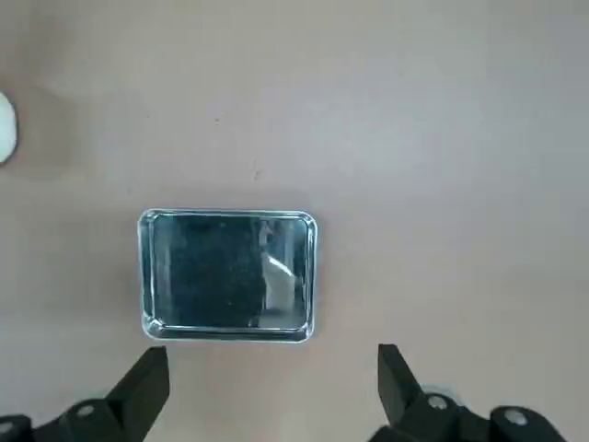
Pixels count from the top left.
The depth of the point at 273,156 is 0.526 meters.
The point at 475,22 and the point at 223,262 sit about 0.502 meters from each other.
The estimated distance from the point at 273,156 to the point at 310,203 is 0.088 meters.
